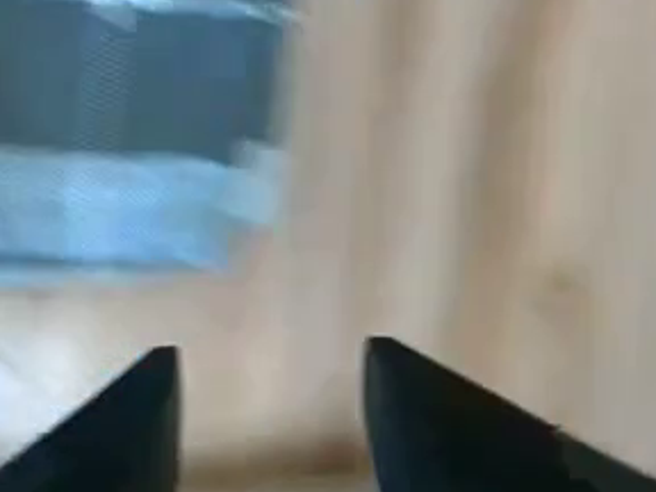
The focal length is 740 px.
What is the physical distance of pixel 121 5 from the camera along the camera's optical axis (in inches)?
5.89

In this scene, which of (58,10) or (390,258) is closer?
(58,10)

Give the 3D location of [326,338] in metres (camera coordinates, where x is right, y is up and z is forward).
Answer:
(-0.001, -0.024, 0.199)

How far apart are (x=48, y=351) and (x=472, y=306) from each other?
127 millimetres

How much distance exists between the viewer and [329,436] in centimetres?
20.6

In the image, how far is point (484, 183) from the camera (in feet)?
0.727

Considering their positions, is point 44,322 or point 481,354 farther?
point 481,354

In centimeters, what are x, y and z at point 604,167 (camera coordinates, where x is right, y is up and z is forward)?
(8.7, 2.5, 25.2)

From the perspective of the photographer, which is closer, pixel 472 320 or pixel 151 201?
pixel 151 201

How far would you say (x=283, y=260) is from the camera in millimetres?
186

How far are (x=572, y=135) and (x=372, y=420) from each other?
0.536ft

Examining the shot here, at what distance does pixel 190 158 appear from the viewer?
0.166 metres

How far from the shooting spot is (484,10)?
0.209 m

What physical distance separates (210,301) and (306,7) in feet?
0.243

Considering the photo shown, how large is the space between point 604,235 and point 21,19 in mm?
197

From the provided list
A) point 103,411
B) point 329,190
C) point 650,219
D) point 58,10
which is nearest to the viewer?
point 103,411

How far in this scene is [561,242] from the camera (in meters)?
0.247

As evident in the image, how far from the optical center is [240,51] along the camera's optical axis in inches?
6.61

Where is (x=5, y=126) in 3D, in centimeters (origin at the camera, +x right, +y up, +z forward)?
(-6.5, 2.4, 14.0)

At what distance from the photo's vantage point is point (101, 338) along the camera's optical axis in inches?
6.35

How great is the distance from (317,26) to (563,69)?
0.089m

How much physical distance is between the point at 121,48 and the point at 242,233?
2.05 inches

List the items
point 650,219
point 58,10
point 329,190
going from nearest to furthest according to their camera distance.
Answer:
point 58,10 → point 329,190 → point 650,219
